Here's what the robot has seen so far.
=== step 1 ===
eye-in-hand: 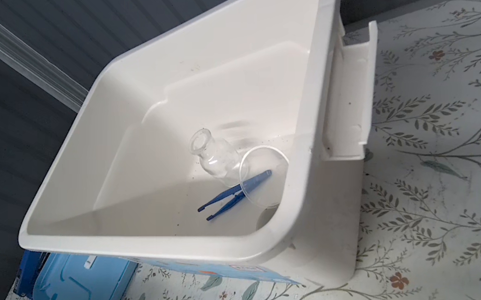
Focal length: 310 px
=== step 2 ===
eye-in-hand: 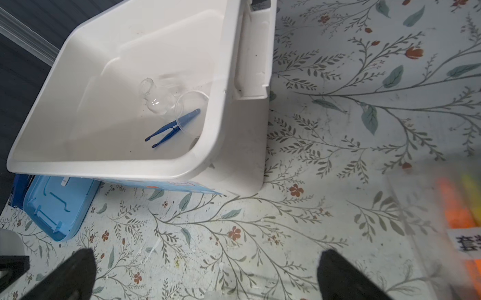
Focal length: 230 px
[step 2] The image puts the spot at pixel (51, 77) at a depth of 12 in.
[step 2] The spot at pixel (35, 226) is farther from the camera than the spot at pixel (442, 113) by 8 in.
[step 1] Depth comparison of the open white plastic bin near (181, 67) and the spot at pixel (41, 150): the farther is the spot at pixel (41, 150).
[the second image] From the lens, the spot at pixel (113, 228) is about 15 in away.
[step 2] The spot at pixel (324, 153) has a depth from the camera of 11 in.
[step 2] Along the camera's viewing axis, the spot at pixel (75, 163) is 8 in out.
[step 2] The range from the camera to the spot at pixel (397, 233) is 10 in.
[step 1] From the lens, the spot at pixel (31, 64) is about 32 in away.
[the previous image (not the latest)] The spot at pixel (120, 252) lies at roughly 9 in from the camera.
